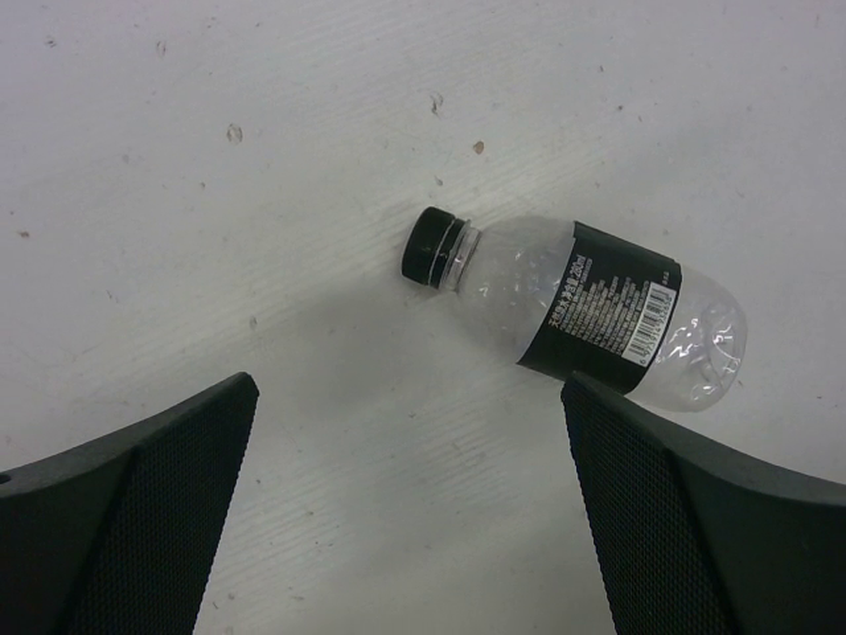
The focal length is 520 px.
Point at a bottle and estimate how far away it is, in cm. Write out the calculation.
Position in the image: (565, 298)
Endpoints: (409, 241), (739, 365)
Apparent size = sqrt((739 - 409)^2 + (365 - 241)^2) = 353 px
True size: about 13.9 cm
Depth = focal length * true size / apparent size = 520 * 13.9 / 353 = 20.5 cm
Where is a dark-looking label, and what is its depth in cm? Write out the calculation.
Position in the image: (603, 330)
Endpoints: (555, 295), (662, 339)
Apparent size = sqrt((662 - 555)^2 + (339 - 295)^2) = 116 px
True size: about 4.2 cm
Depth = focal length * true size / apparent size = 520 * 4.2 / 116 = 18.8 cm
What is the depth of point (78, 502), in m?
0.076
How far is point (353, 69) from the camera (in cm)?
22.7
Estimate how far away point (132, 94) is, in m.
0.217
